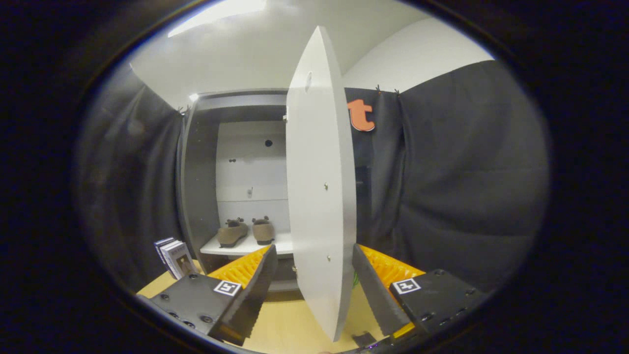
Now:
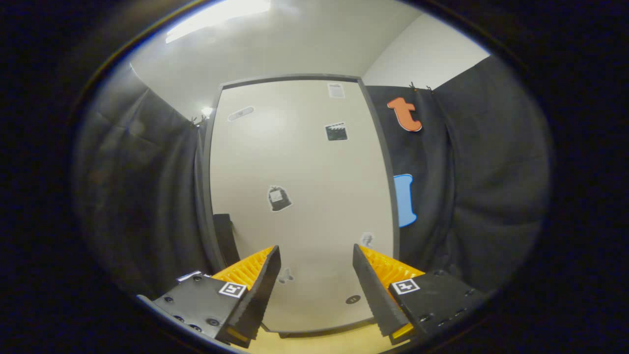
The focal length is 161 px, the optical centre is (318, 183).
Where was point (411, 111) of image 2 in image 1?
[367, 112]
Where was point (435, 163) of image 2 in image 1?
[382, 161]
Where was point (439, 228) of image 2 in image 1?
[382, 222]
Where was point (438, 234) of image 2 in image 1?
[381, 227]
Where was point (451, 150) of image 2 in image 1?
[403, 151]
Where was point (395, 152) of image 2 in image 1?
hidden
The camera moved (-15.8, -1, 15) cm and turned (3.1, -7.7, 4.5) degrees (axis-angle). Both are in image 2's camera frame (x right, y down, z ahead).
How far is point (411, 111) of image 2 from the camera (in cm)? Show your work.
Match in image 1: (367, 112)
Lens distortion: too large to triangulate
Estimated depth ≈ 78.8 cm
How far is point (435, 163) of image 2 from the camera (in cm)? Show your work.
Match in image 1: (382, 161)
Lens distortion: too large to triangulate
Estimated depth ≈ 74.6 cm
